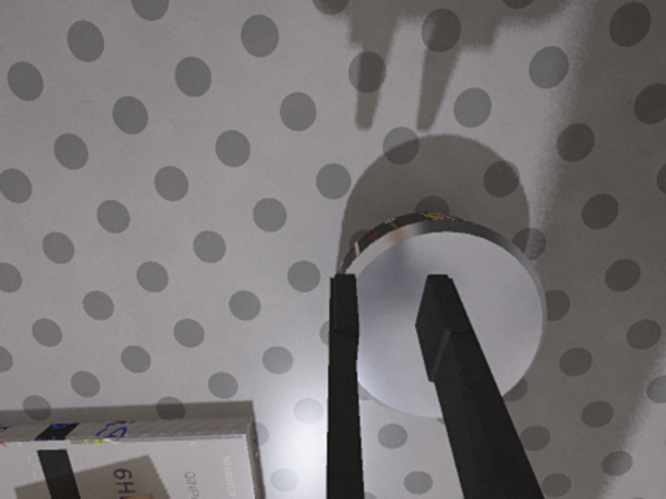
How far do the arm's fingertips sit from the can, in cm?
4.9 cm
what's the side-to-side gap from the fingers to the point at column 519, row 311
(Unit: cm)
right 5.5 cm
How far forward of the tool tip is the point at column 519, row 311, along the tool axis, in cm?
1.8 cm
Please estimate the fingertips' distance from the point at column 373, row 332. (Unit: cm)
3.8 cm
